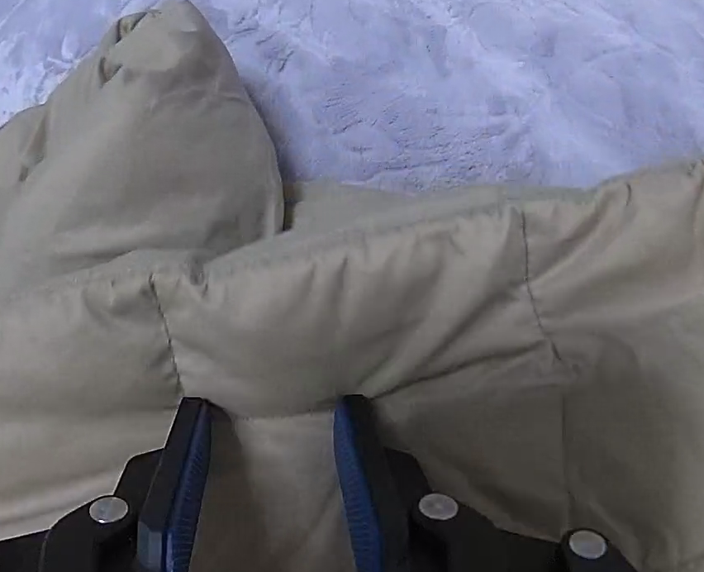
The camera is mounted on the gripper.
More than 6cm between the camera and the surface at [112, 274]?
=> Yep
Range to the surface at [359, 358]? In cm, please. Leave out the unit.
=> 11.4
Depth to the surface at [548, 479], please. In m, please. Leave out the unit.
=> 0.121
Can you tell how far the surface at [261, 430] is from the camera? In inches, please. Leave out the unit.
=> 4.7
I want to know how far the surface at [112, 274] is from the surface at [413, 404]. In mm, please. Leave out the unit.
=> 77
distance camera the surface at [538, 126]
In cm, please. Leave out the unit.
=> 16.3
